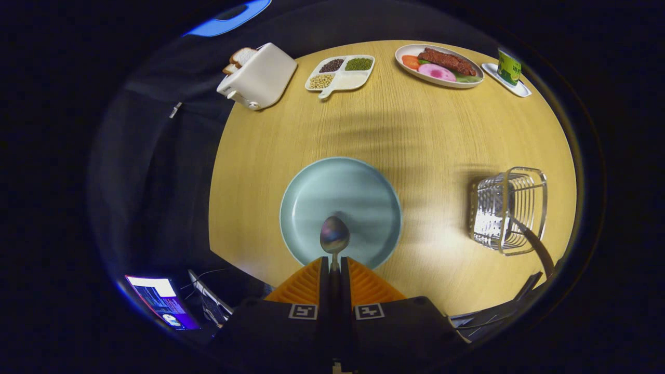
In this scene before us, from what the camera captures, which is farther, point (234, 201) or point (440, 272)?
point (234, 201)

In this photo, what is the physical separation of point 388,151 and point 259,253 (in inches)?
14.49

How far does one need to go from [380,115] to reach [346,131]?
73mm

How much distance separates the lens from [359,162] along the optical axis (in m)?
0.249

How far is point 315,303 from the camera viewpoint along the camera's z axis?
0.071 metres

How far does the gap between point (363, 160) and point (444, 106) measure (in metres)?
0.197

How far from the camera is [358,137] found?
284 millimetres

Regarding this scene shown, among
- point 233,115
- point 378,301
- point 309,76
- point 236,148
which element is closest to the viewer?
point 378,301

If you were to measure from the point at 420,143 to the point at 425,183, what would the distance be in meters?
0.076

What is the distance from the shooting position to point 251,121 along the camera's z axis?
1.412 ft

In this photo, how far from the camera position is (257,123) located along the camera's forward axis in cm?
41.4

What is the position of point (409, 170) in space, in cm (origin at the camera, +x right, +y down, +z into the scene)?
(11.2, -4.2, 24.3)

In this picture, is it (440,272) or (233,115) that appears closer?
(440,272)

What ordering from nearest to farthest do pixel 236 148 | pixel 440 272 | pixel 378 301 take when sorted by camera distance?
pixel 378 301 → pixel 440 272 → pixel 236 148

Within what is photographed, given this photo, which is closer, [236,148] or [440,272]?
[440,272]

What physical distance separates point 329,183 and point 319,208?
51mm

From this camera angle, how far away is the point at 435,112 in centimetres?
23.0

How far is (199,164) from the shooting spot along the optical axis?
652mm

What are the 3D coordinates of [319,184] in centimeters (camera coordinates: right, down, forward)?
(-2.9, -1.8, 29.2)

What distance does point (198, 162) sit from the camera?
64.2cm

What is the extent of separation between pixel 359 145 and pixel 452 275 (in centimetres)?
29.5

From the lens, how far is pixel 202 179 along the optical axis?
0.673m

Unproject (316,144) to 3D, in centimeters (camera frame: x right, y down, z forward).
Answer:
(-4.0, -11.2, 31.9)
